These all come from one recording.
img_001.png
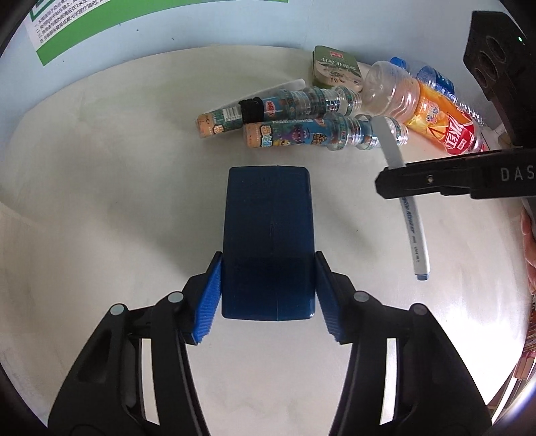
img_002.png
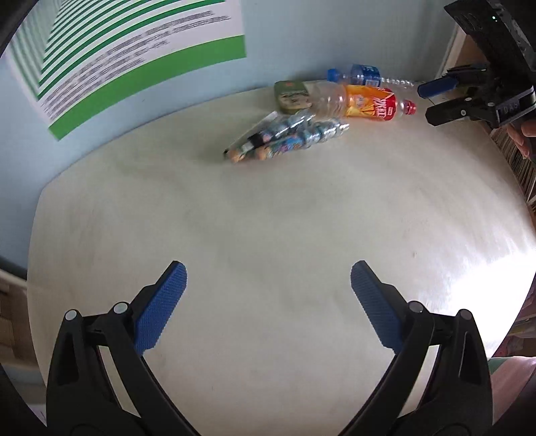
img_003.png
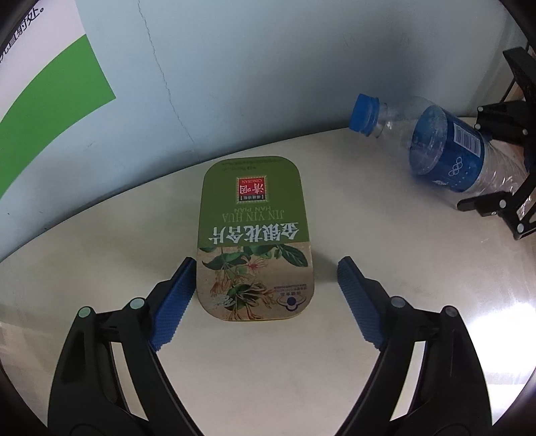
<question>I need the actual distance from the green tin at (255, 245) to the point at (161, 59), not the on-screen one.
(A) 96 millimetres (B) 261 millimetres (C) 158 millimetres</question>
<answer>(C) 158 millimetres</answer>
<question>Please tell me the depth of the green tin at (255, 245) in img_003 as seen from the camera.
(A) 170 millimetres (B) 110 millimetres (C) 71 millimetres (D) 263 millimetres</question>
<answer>(B) 110 millimetres</answer>
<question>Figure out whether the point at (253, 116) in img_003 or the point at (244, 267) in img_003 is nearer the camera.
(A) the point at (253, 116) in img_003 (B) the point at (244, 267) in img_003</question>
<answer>(B) the point at (244, 267) in img_003</answer>
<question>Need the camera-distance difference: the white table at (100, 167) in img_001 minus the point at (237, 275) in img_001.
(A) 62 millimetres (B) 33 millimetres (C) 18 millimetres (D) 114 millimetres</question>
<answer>(A) 62 millimetres</answer>
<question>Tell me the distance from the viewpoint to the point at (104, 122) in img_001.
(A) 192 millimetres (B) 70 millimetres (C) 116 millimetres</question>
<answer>(A) 192 millimetres</answer>
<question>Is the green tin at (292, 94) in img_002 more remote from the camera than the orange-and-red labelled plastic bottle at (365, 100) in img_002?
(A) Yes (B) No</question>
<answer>(A) Yes</answer>
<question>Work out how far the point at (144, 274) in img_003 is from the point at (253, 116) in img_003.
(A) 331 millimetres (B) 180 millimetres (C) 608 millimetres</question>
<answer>(B) 180 millimetres</answer>
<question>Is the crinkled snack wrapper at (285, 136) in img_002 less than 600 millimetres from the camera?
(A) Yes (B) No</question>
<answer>(A) Yes</answer>
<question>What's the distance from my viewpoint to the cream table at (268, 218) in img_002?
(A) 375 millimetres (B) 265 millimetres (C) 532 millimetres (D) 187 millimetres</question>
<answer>(B) 265 millimetres</answer>
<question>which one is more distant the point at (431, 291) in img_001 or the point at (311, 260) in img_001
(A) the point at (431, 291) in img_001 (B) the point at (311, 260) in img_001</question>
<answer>(A) the point at (431, 291) in img_001</answer>
